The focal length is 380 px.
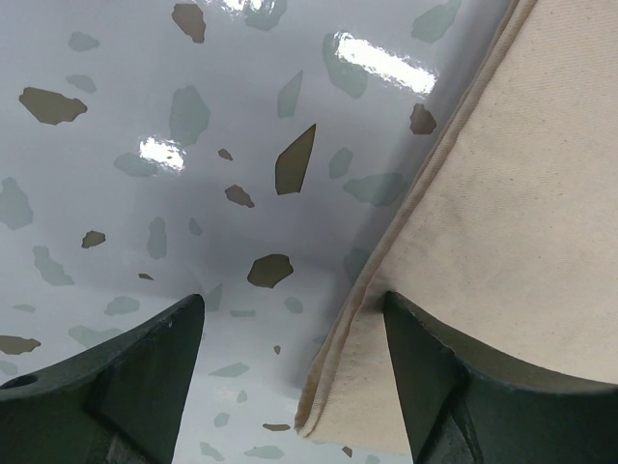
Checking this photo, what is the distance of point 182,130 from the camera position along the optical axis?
0.124 metres

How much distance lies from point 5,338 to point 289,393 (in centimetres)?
12.7

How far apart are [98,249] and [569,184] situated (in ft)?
0.581

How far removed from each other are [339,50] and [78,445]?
0.387 feet

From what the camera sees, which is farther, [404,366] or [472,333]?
[472,333]

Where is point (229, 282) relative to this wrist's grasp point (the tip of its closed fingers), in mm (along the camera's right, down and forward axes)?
(-27, -5, 4)

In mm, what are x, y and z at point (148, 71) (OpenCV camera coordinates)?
(-52, -51, 115)

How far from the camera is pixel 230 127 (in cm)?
12.5

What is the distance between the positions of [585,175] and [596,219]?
20 millimetres

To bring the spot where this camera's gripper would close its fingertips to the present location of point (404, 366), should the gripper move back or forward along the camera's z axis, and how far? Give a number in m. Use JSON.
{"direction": "back", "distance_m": 0.029}

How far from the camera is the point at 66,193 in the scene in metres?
0.132

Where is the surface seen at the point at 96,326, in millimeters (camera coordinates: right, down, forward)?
(-93, 39, 159)

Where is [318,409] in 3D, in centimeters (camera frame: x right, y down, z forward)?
(0.1, 7.4, 16.0)

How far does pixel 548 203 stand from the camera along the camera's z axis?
5.44 inches

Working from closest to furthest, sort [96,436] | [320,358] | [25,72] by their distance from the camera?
1. [96,436]
2. [25,72]
3. [320,358]

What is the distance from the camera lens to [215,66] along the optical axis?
11.6 centimetres

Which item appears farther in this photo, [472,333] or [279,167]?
[472,333]

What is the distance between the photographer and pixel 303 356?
6.81 inches

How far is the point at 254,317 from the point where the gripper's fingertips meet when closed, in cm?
2.5

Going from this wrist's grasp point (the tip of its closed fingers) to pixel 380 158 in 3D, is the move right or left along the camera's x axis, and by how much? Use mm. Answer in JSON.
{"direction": "right", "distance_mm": 31}

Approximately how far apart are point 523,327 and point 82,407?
0.539ft

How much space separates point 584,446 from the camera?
47 mm

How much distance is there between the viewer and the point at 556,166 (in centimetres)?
13.2

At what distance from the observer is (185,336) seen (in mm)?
125

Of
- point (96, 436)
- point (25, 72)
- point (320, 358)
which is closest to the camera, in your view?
point (96, 436)

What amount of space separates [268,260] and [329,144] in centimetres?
5.1

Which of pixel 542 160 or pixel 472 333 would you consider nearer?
pixel 542 160
